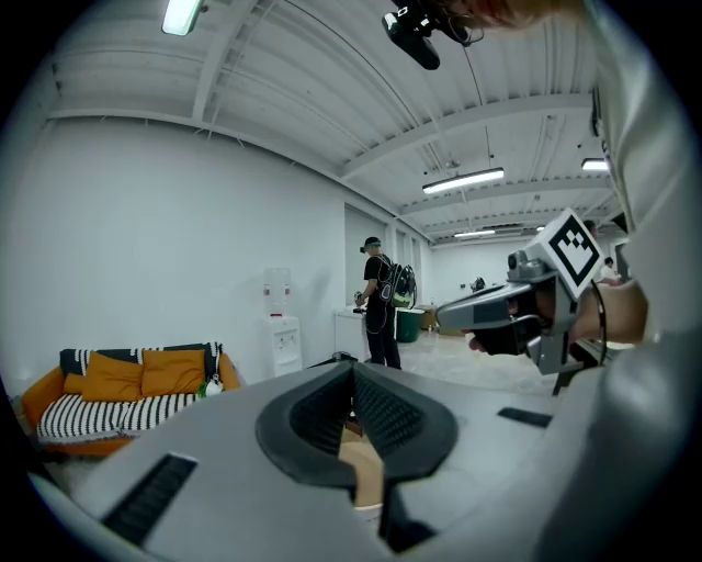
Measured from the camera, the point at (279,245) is 6.1 feet away.
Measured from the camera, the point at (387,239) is 13.1 feet away.
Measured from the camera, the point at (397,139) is 5.5 feet away.
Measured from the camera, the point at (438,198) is 10.6 feet away.
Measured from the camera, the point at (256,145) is 5.1 feet away.
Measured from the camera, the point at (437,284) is 18.4 feet away.
